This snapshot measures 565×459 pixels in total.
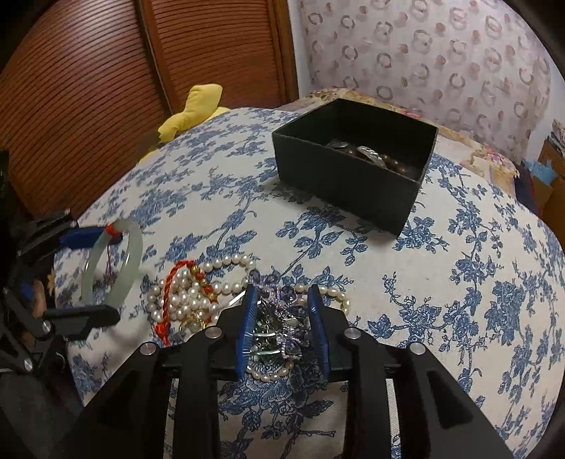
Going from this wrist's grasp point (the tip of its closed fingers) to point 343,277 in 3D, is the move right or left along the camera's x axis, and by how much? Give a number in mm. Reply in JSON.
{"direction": "right", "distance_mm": 42}

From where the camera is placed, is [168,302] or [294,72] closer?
[168,302]

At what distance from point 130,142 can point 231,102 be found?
0.516 meters

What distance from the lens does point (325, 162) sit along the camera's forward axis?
0.158 meters

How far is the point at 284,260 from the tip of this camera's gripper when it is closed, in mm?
37

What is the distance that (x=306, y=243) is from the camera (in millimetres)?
167

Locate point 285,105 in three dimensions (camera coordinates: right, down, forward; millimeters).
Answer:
(23, -755, 1074)

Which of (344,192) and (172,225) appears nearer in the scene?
(344,192)

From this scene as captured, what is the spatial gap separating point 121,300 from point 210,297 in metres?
0.062

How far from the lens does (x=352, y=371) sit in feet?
0.200

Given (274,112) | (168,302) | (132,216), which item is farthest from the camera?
(274,112)

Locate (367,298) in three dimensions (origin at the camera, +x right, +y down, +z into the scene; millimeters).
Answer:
(57, 40, 134)

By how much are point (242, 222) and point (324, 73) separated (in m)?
2.211

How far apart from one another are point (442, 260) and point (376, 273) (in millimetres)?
62

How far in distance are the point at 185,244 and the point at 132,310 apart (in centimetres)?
7.9

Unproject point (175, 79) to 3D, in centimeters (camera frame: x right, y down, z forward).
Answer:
(-41.4, -62.3, 60.7)

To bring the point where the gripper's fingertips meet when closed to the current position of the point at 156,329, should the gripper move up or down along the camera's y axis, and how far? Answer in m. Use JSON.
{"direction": "down", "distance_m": 0.029}

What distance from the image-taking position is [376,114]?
204mm

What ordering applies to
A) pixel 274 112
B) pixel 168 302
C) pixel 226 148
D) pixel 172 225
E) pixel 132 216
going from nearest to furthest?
1. pixel 168 302
2. pixel 172 225
3. pixel 132 216
4. pixel 226 148
5. pixel 274 112

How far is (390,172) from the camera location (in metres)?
0.125

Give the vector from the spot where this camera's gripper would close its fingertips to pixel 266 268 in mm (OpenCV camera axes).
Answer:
(-12, -14, 29)

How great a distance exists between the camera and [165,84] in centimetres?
58.9

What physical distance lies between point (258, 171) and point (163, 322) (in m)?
0.182

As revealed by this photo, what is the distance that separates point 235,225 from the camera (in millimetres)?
189

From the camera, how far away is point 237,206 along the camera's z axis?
204 millimetres

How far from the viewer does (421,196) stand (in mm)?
184

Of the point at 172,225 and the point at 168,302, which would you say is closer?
the point at 168,302
